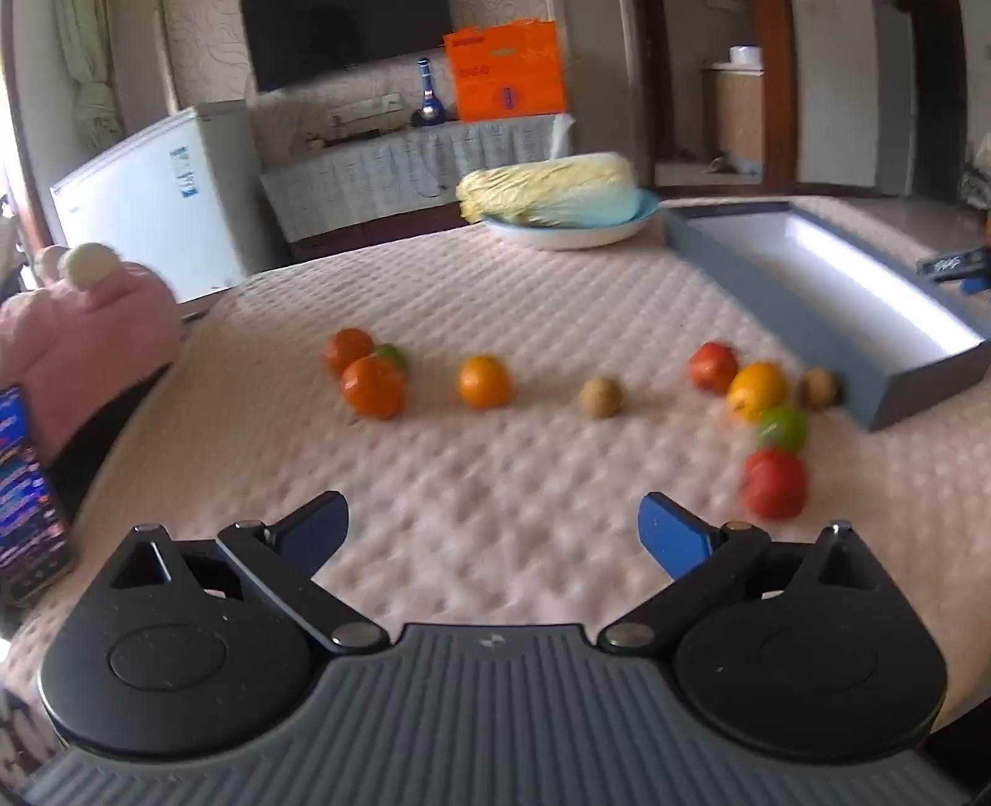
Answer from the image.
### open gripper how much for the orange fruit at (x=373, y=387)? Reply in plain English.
About 36 mm, judging by the image.

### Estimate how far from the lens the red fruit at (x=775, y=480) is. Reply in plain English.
157 mm.

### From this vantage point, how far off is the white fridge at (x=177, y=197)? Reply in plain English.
1355 mm or so.

